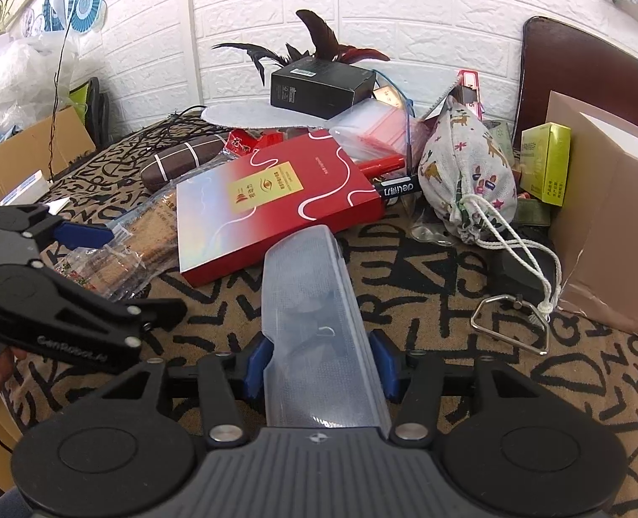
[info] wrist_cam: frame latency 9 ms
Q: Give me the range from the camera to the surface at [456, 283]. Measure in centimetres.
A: 17.6cm
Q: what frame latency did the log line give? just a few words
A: 9 ms
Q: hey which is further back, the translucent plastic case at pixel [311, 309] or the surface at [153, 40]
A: the surface at [153, 40]
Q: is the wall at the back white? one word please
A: yes
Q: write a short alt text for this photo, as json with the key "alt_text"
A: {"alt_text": "a black gripper reaching toward a clear plastic case on a cluttered table with a red box, a drawstring pouch and other odds and ends"}
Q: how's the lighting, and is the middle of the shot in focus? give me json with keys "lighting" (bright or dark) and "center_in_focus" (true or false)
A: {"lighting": "bright", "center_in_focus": true}
